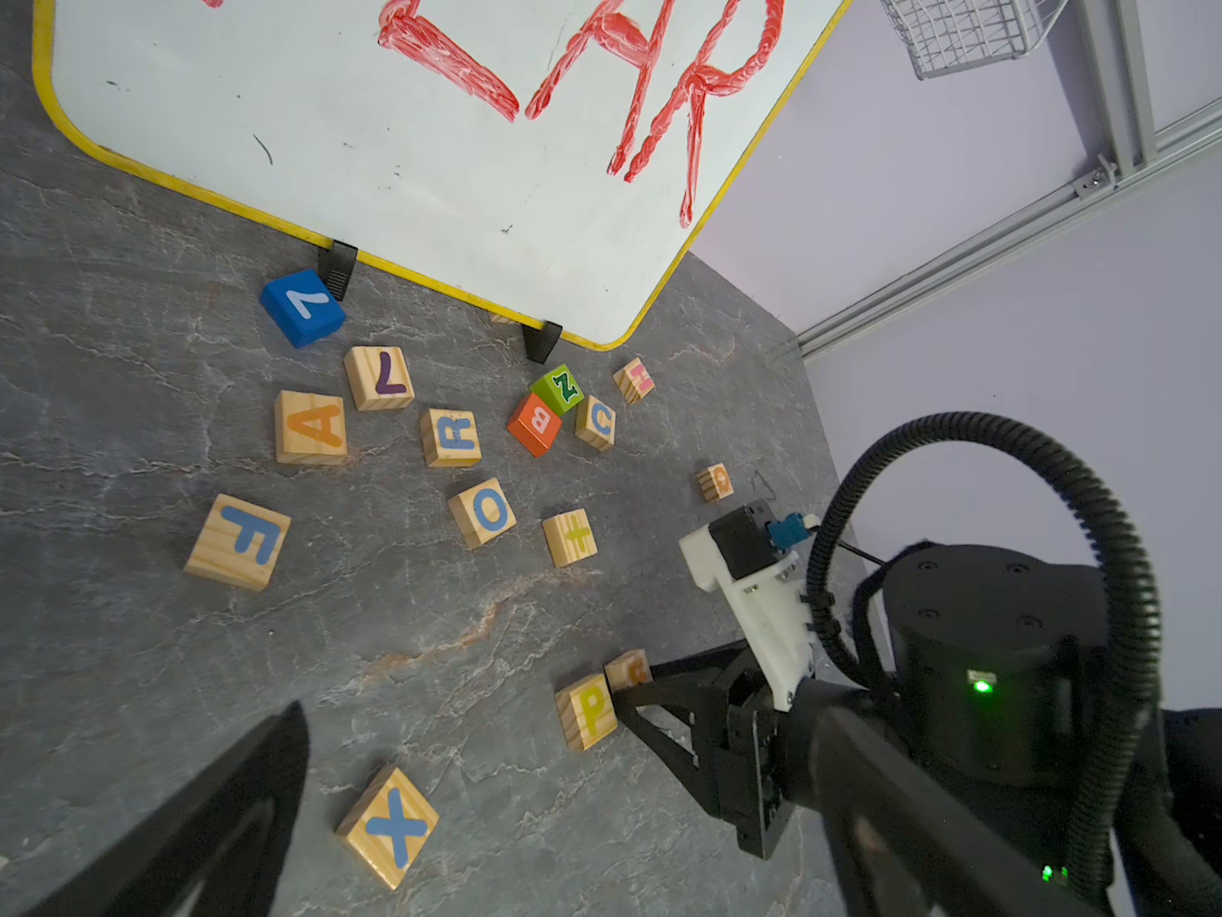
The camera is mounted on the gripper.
<question>Hey, how would you shift the whiteboard near 327,116 so it ends up where the block near 240,542 is? Use the camera's left/right, up/down and forward/back. No need to be exact.</question>
<answer>Left by 21 mm, down by 190 mm and back by 35 mm</answer>
<question>In terms of width, is the blue cube near 306,313 smaller than 20 mm?</question>
<answer>Nope</answer>
<question>Measured from the camera's view, what's the offset of the block near 240,542 from the blue cube near 306,313 in left/right, up/down and forward/back? No need to be exact.</question>
<answer>Left by 2 mm, down by 104 mm and back by 55 mm</answer>
